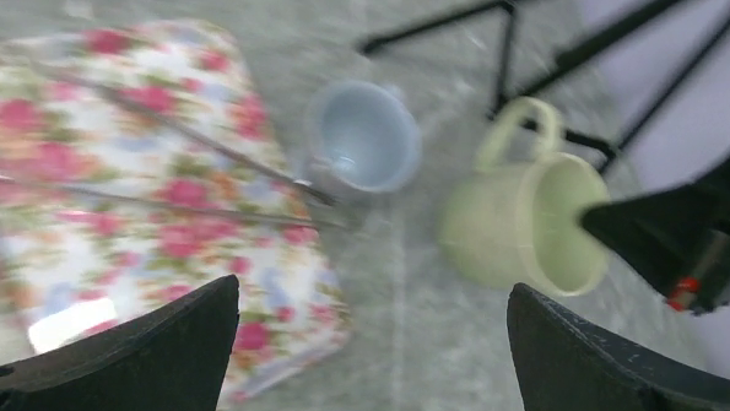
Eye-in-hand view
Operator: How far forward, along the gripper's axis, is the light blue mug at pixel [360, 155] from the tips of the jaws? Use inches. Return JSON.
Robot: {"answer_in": 9.8}
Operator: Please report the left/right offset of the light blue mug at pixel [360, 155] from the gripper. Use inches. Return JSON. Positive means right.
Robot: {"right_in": -1.0}
